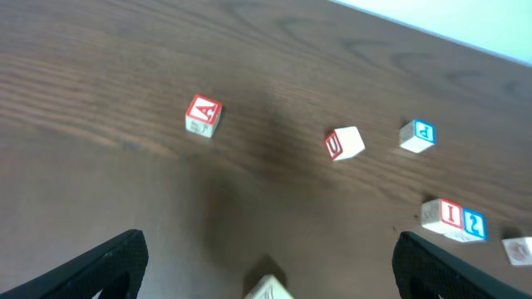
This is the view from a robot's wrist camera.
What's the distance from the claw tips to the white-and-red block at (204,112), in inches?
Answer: 8.2in
